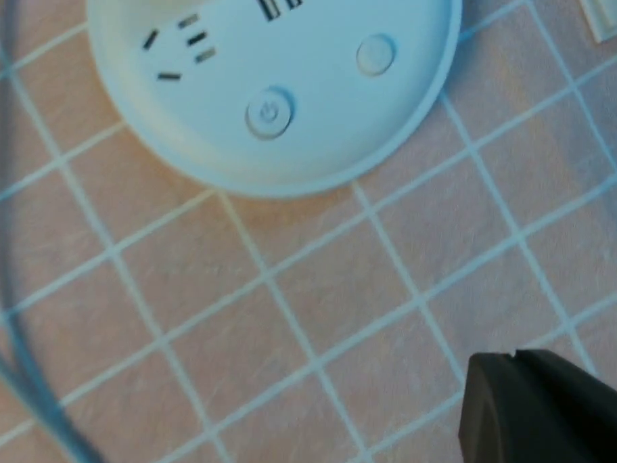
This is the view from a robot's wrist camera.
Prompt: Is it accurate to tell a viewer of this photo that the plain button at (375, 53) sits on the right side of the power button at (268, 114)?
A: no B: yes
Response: B

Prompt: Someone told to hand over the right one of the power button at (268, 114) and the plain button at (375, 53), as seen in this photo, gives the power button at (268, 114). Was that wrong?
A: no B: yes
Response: B

